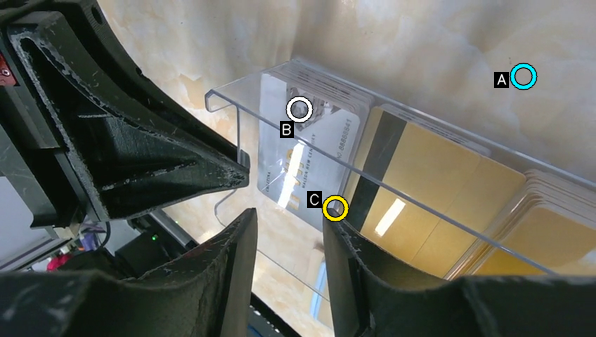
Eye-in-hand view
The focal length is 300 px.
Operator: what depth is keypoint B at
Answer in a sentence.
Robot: Its depth is about 15.3 cm.
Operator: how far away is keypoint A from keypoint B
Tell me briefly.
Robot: About 9.4 cm.
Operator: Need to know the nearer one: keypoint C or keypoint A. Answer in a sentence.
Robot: Keypoint A is closer to the camera.
